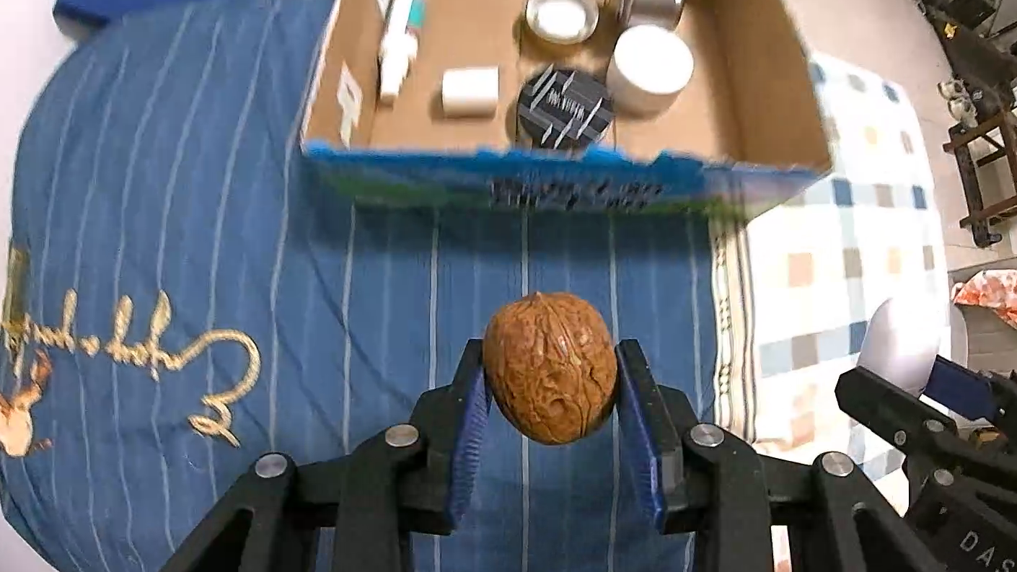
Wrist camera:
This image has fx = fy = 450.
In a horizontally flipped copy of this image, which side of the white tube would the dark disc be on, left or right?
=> left
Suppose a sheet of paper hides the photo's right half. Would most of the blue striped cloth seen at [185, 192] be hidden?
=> no
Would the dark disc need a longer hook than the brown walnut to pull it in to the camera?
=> yes
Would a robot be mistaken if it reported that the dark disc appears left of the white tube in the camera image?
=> yes
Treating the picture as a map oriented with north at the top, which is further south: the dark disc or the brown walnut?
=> the brown walnut
